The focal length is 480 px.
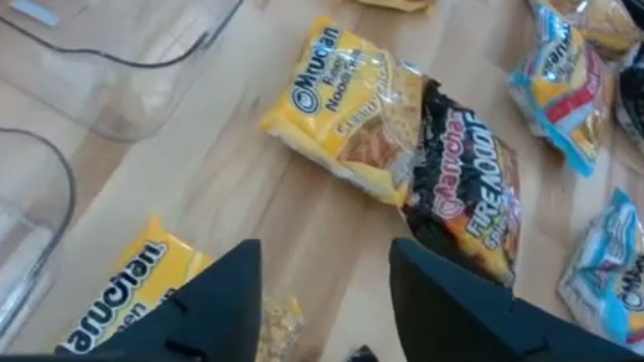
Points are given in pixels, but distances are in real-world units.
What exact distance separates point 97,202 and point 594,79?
45.9 centimetres

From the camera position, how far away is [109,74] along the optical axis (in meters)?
0.318

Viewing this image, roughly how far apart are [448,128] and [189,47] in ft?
0.670

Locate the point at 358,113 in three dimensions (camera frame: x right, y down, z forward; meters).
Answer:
(0.025, -0.047, 0.338)

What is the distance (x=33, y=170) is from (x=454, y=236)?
281 millimetres

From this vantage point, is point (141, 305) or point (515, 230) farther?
point (515, 230)

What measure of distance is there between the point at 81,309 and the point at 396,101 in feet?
0.819

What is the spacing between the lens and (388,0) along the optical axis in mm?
441

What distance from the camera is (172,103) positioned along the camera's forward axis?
329 millimetres

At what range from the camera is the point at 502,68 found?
1.622ft

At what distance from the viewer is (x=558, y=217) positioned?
0.447 metres

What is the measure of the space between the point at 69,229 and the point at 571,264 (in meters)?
0.390

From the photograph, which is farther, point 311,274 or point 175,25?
point 175,25

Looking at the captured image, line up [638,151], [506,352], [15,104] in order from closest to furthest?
[506,352]
[15,104]
[638,151]

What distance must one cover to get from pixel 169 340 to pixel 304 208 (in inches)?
11.09

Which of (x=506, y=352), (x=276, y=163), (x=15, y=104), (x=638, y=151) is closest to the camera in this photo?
(x=506, y=352)

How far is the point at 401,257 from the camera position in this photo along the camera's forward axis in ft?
0.327

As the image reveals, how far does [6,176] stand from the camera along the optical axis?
0.872 ft

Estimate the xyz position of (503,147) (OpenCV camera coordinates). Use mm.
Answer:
(141, -26, 383)

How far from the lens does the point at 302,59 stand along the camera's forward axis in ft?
1.150

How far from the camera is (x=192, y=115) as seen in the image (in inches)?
13.10

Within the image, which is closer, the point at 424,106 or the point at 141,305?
the point at 141,305

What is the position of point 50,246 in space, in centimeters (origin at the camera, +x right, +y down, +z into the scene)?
(-15.8, 3.8, 26.2)
